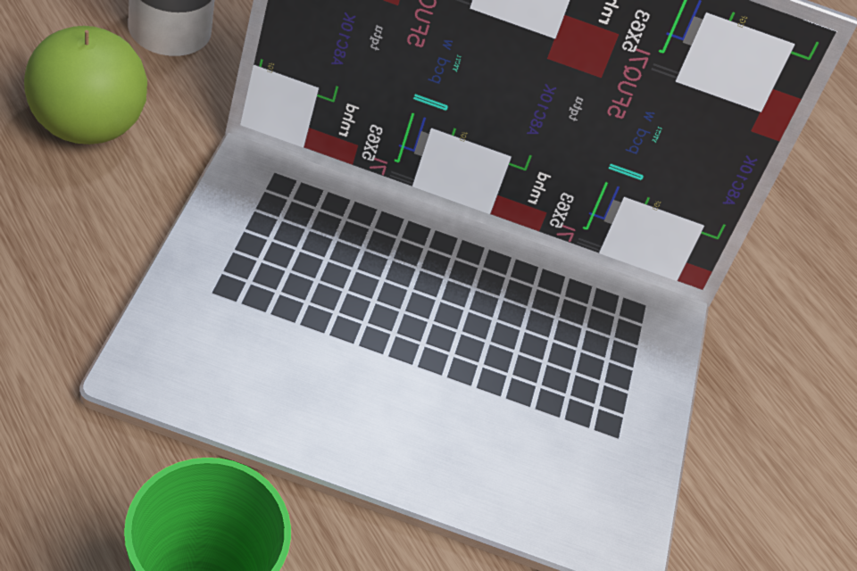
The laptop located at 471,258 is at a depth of 82 cm.
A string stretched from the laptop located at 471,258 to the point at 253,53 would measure 20 cm.
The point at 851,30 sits 72 cm from the camera.
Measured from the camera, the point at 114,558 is 65 cm away.
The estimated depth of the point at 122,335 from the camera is 72 cm.
